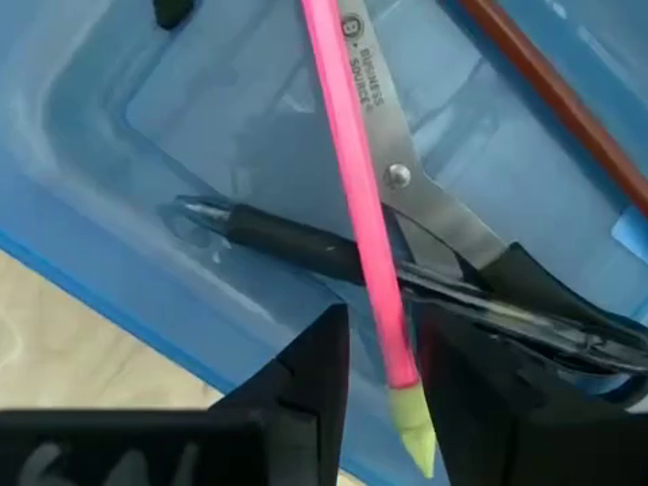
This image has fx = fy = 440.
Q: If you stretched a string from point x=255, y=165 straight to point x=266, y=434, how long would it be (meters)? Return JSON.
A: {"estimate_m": 0.094}
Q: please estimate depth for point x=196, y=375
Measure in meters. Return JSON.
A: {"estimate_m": 0.128}
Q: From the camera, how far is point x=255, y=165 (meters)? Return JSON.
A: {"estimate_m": 0.122}
